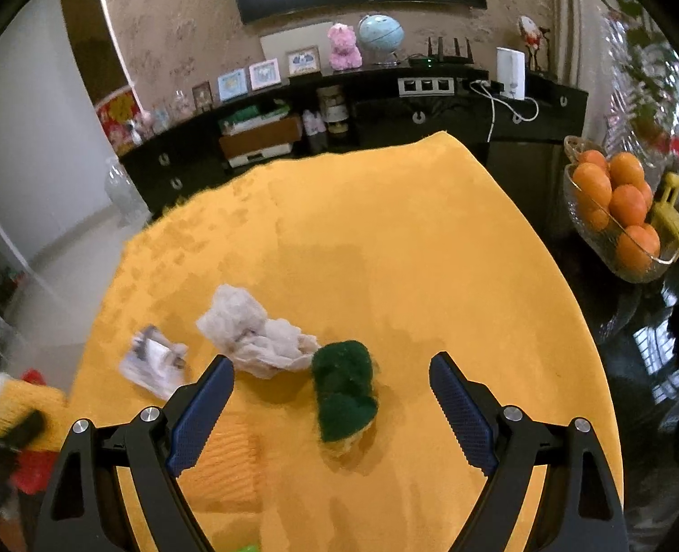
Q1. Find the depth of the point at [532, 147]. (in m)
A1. Its depth is about 0.366 m.

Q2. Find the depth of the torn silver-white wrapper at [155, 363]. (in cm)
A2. Maybe 16.6 cm.

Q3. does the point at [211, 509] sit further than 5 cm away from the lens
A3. yes

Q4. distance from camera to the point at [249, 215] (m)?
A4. I'd estimate 0.330 m.

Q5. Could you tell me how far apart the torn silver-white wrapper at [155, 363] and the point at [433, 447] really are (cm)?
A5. About 19.9 cm, straight-line.

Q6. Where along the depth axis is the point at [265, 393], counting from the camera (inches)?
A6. 7.0 in, roughly.

